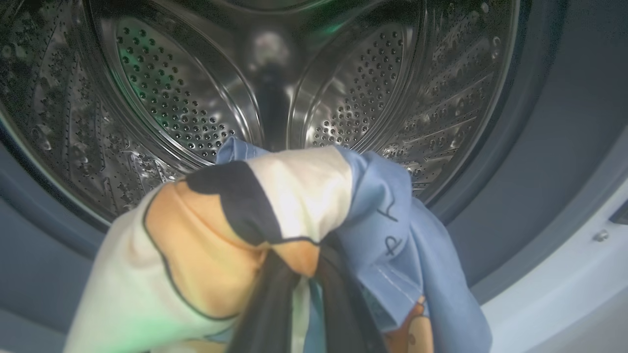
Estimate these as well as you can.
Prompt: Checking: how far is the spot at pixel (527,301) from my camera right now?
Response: 17.2 centimeters

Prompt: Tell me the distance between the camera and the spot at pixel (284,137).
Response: 43.1 centimeters

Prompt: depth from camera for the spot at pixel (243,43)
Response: 35.4 centimeters

